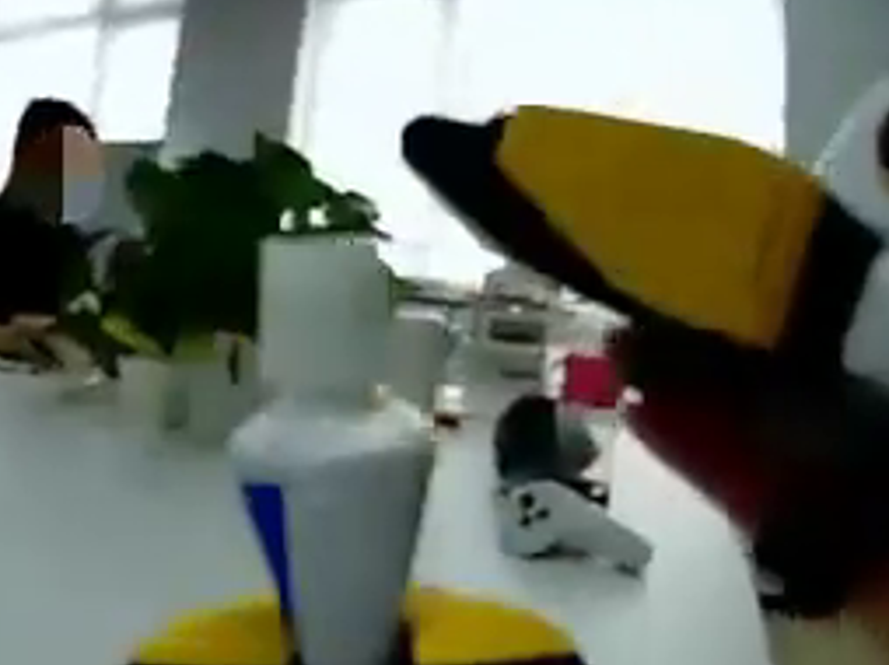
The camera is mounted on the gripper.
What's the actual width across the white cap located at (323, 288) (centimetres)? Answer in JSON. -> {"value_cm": 1.6}
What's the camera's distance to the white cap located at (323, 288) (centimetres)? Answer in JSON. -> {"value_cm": 8.7}
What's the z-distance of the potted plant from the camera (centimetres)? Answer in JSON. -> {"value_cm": 84.6}
